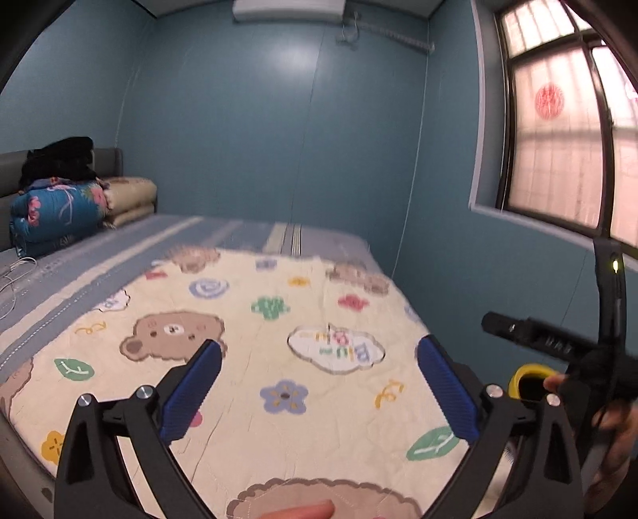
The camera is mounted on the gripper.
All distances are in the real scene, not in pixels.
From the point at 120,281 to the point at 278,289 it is 0.563 m.
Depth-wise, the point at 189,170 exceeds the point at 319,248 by 0.358 m.
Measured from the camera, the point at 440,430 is 0.284 m away.
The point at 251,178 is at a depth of 1.707 m.
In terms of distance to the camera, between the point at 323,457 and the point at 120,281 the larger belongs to the point at 120,281.
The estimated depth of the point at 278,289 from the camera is 0.683 m.
